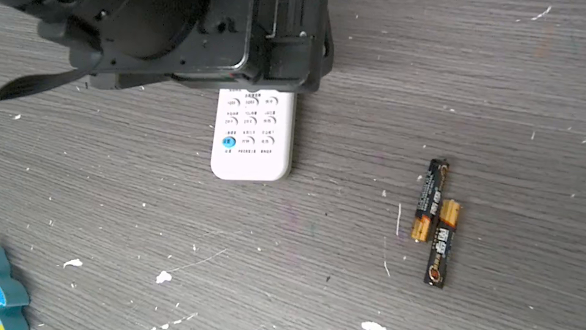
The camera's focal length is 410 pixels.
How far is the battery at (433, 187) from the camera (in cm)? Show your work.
Real size ≈ 4.4 cm
Opposite edges: (419, 241), (441, 158)
Apparent size = √((441 - 419)² + (241 - 158)²) = 86 px
Distance from the camera = focal length × real size / apparent size = 410 × 4.4 / 86 = 21.0 cm
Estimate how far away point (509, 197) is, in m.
0.218
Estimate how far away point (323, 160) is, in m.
0.254
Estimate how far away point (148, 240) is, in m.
0.278
